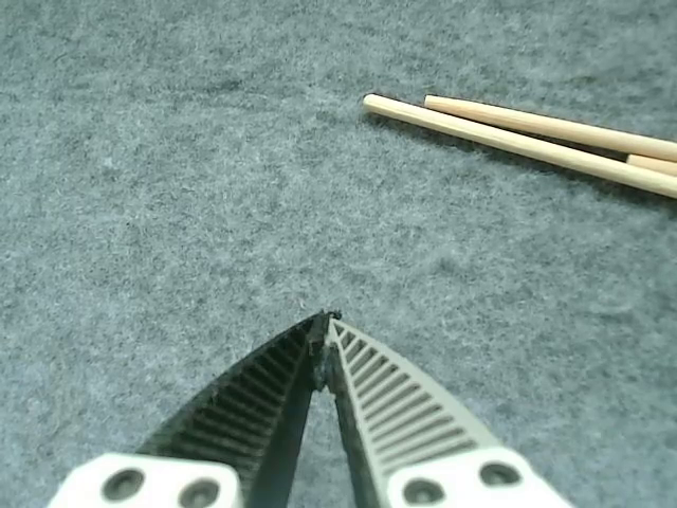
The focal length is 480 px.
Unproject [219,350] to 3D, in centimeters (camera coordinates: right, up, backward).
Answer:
(-4.1, -3.3, -16.4)

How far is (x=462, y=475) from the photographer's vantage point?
0.07 m

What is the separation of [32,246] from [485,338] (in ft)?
0.58

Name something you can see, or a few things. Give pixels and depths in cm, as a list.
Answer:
- loose chopsticks (508, 139): 15.0 cm

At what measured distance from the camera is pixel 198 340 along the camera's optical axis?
0.546ft

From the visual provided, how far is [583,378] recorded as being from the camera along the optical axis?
136 millimetres

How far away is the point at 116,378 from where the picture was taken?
0.561 feet

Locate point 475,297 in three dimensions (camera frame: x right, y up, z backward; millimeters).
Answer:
(42, -13, -147)

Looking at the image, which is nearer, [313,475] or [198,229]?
[313,475]

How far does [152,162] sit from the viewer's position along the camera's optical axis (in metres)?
0.19

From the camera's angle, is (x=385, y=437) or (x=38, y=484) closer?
(x=385, y=437)

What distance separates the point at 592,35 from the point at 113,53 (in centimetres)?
18.4

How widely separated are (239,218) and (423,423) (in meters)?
0.11

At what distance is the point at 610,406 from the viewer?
0.434ft

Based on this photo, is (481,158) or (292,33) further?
(292,33)

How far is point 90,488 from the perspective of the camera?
0.07 meters

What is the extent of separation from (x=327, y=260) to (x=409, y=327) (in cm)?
3.5

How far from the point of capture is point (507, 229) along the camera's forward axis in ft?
0.49
